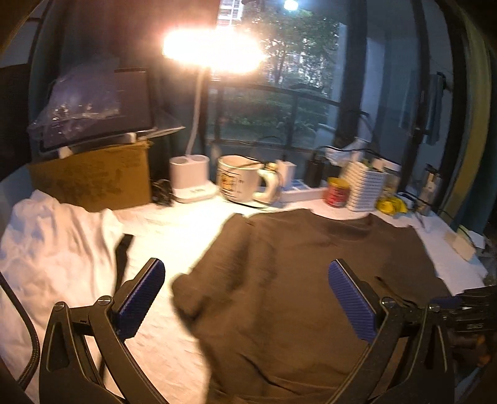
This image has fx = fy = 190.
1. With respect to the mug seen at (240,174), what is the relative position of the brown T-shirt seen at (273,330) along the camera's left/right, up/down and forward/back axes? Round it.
Right by 2 inches, down by 8 inches and back by 8 inches
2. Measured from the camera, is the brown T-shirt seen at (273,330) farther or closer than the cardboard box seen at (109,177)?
Closer
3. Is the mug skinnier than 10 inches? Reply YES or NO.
YES
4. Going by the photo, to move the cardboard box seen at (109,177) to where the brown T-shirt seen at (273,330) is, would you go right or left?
Right
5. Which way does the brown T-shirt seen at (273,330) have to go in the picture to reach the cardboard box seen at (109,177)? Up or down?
Up
